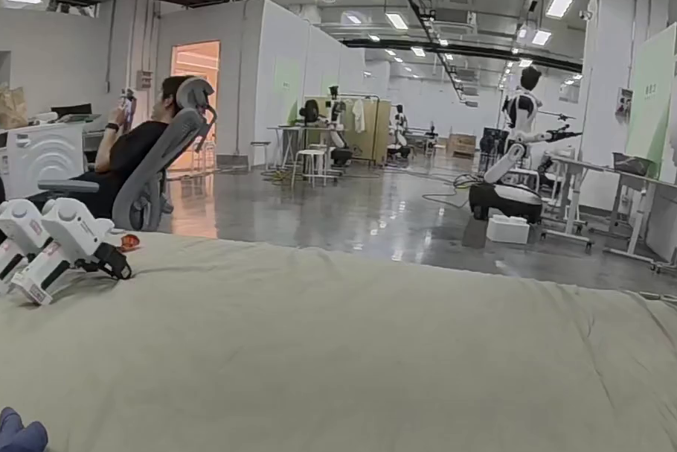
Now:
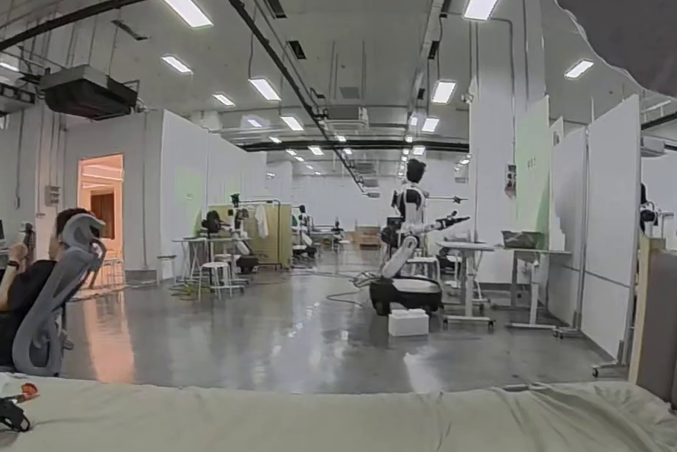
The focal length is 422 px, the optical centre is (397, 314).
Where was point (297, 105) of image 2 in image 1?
[404, 4]
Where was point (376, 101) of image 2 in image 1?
[486, 8]
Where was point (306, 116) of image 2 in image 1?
[412, 15]
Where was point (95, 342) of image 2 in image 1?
[179, 221]
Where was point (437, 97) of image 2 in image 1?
[552, 11]
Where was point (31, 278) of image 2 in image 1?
[137, 138]
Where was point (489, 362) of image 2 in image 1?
[587, 282]
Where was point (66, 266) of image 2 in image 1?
[176, 128]
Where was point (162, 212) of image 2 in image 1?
[258, 100]
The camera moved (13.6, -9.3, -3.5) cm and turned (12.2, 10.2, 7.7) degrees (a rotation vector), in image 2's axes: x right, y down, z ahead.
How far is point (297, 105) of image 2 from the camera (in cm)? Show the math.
Match in image 1: (404, 4)
Lens distortion: too large to triangulate
Depth ≈ 712.8 cm
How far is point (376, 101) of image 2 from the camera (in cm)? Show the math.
Match in image 1: (486, 8)
Lens distortion: too large to triangulate
Depth ≈ 774.0 cm
